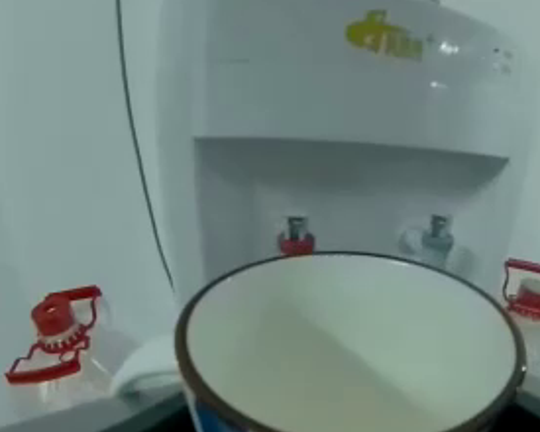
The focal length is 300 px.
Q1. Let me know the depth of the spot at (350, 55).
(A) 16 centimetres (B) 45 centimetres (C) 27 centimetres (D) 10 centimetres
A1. A

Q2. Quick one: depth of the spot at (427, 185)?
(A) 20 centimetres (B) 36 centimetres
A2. A

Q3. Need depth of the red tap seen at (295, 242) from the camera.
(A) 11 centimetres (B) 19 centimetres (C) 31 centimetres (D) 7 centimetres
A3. B

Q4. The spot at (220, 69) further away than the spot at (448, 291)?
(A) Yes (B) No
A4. A

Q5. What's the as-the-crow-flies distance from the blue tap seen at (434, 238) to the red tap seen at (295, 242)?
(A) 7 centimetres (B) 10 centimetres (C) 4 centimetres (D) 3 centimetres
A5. B

